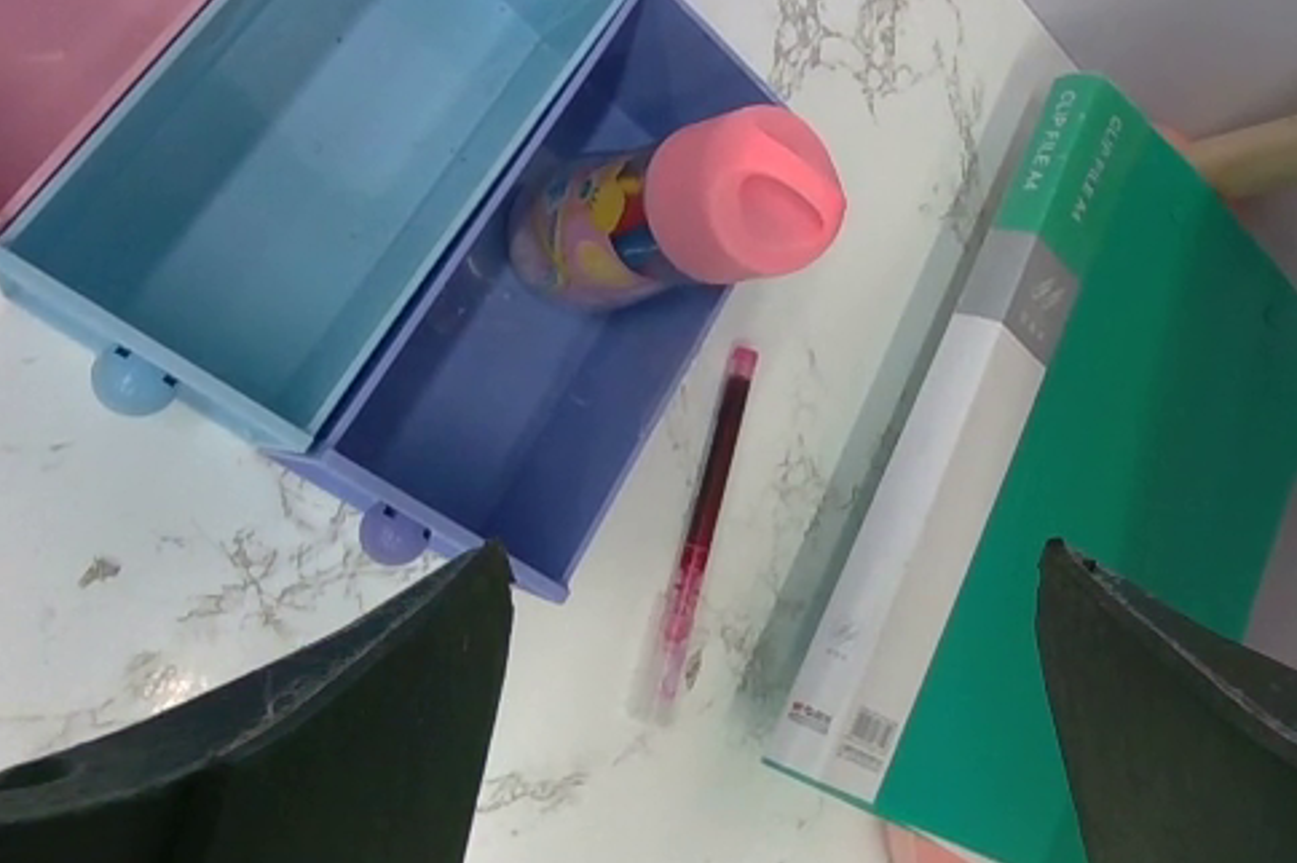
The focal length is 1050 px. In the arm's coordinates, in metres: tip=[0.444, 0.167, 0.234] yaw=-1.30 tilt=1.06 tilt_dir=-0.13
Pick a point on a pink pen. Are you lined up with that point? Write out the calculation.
Pink pen: at (708, 505)
Spot straight below the gripper: (422, 535)
Offset right in the picture: about 0.114 m
Offset up in the picture: about 0.007 m
Picture right, in the arm's axes = (cos(yaw), sin(yaw)) = (cos(-1.30), sin(-1.30)) = (0.267, -0.964)
Picture up, in the arm's axes = (-sin(yaw), cos(yaw)) = (0.964, 0.267)
Move = offset right * picture right + offset up * picture up = 0.114 * (0.267, -0.964) + 0.007 * (0.964, 0.267) = (0.037, -0.108) m
Goal = tip + move = (0.444, 0.167) + (0.037, -0.108) = (0.481, 0.059) m
Length of the move = sqrt(0.037^2 + (-0.108)^2) = 0.114 m
Lined up (within 0.02 m)? 0.114 >= 0.02, so no
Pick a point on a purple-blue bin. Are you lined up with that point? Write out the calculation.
Purple-blue bin: at (505, 408)
Spot straight below the gripper: (422, 535)
Offset right in the picture: about 0.038 m
Offset up in the picture: about 0.039 m
Picture right, in the arm's axes = (cos(yaw), sin(yaw)) = (cos(-1.30), sin(-1.30)) = (0.267, -0.964)
Picture up, in the arm's axes = (-sin(yaw), cos(yaw)) = (0.964, 0.267)
Move = offset right * picture right + offset up * picture up = 0.038 * (0.267, -0.964) + 0.039 * (0.964, 0.267) = (0.048, -0.026) m
Goal = tip + move = (0.444, 0.167) + (0.048, -0.026) = (0.492, 0.141) m
Length of the move = sqrt(0.048^2 + (-0.026)^2) = 0.055 m
Lined up (within 0.02 m)? 0.055 >= 0.02, so no
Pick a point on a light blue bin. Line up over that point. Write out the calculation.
Light blue bin: at (261, 207)
Spot straight below the gripper: (422, 535)
Offset right in the picture: about -0.038 m
Offset up in the picture: about 0.096 m
Picture right, in the arm's axes = (cos(yaw), sin(yaw)) = (cos(-1.30), sin(-1.30)) = (0.267, -0.964)
Picture up, in the arm's axes = (-sin(yaw), cos(yaw)) = (0.964, 0.267)
Move = offset right * picture right + offset up * picture up = -0.038 * (0.267, -0.964) + 0.096 * (0.964, 0.267) = (0.082, 0.062) m
Goal = tip + move = (0.444, 0.167) + (0.082, 0.062) = (0.526, 0.229) m
Length of the move = sqrt(0.082^2 + 0.062^2) = 0.103 m
Lined up to begin with (within 0.02 m)? 0.103 >= 0.02, so no
